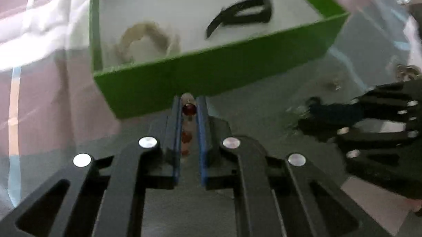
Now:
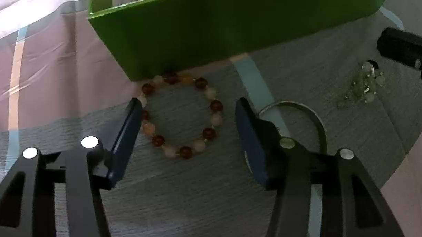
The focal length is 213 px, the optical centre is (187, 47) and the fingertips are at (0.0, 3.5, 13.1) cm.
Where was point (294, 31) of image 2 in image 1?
[245, 79]
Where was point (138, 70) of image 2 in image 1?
[123, 111]
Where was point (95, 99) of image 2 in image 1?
[87, 132]
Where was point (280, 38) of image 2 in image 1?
[234, 85]
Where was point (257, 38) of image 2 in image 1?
[215, 87]
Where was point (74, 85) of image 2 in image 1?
[68, 120]
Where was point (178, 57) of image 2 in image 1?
[154, 103]
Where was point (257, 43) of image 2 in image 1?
[215, 90]
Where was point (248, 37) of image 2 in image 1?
[207, 86]
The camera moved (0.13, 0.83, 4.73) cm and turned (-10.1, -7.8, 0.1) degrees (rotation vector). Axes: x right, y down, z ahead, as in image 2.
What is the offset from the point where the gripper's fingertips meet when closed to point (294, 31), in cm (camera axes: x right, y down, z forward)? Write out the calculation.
Match in image 1: (245, 79)
Lens distortion: too large to triangulate
Depth ~ 14.8 cm
Right of the camera ~ 8.1 cm
Down from the camera ~ -1.3 cm
Offset = (right, down, depth) - fingertips = (8.1, -1.3, 14.8) - (0.0, 3.5, 13.1) = (8.1, -4.8, 1.7) cm
If I closed now, would that point be between the fingertips? no
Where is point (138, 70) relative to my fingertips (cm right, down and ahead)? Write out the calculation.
Match in image 1: (123, 111)
Lens distortion: too large to triangulate
Depth ~ 13.7 cm
Right of the camera = (x - centre x) * depth / focal length = (138 - 187) * 13.7 / 213 = -3.2 cm
Down from the camera = (y - centre y) * depth / focal length = (70 - 47) * 13.7 / 213 = 1.5 cm
Offset = (right, down, depth) - fingertips = (-3.2, 1.5, 13.7) - (0.0, 3.5, 13.1) = (-3.2, -2.0, 0.6) cm
If I closed now, would that point be between the fingertips? maybe
